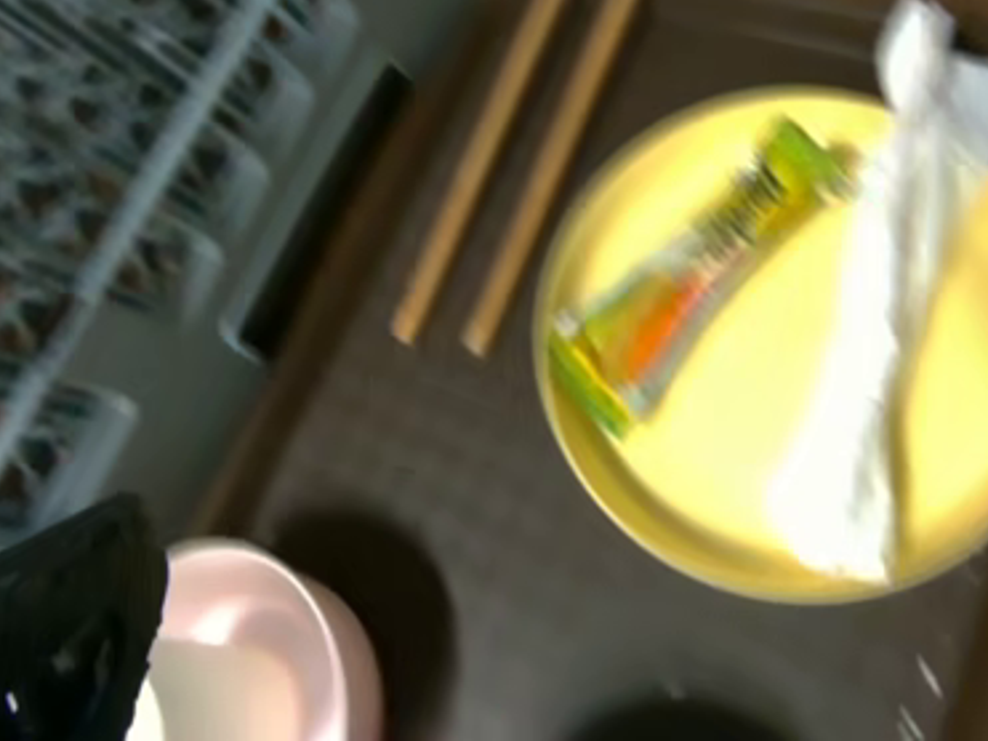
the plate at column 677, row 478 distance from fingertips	232 millimeters
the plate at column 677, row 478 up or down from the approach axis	down
